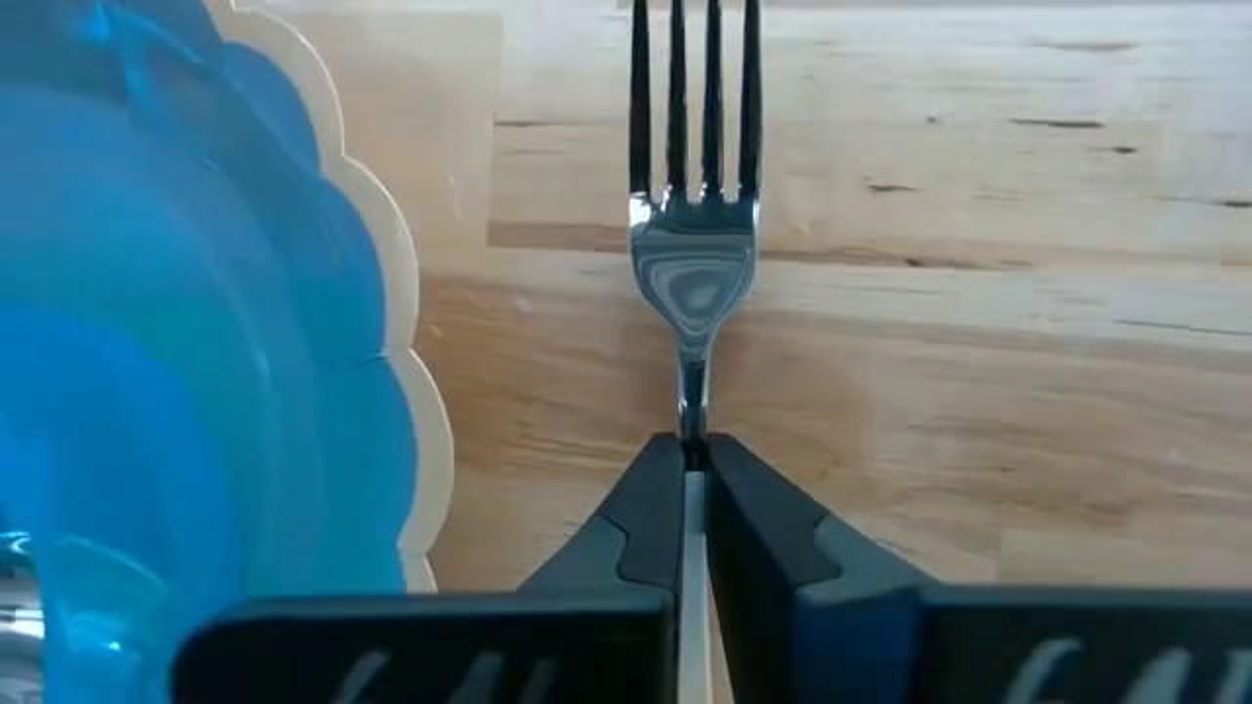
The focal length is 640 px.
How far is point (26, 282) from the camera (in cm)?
14.6
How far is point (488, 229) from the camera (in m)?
0.141
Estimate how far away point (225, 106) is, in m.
0.138
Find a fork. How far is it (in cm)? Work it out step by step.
Pixel: (693, 235)
Edge pixels: (630, 234), (756, 234)
Span in the image = 756 - 630 = 126 px
Physical span ≈ 2.2 cm
Distance from the camera = focal length * physical span / span in the image = 640 * 2.2 / 126 = 11.2 cm
